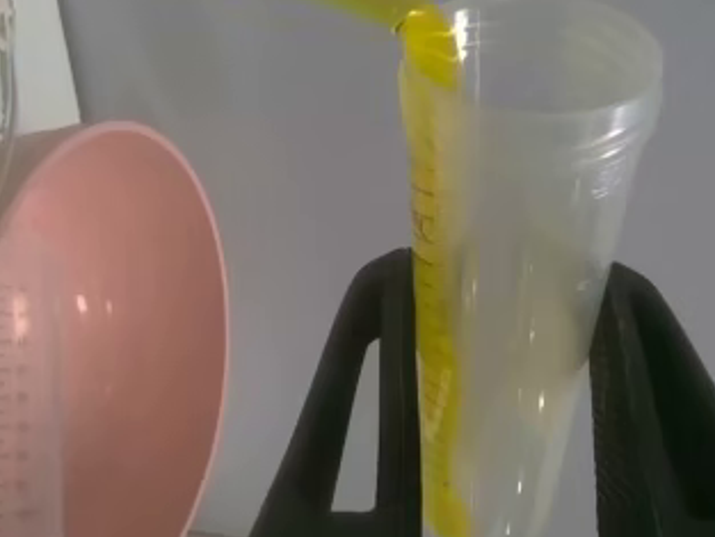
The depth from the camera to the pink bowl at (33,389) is 25.7 centimetres.
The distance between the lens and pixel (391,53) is 29.0 centimetres.
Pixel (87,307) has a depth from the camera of 27.2 centimetres.
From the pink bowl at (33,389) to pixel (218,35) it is 14.8 centimetres.
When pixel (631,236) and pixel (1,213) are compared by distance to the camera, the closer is pixel (1,213).
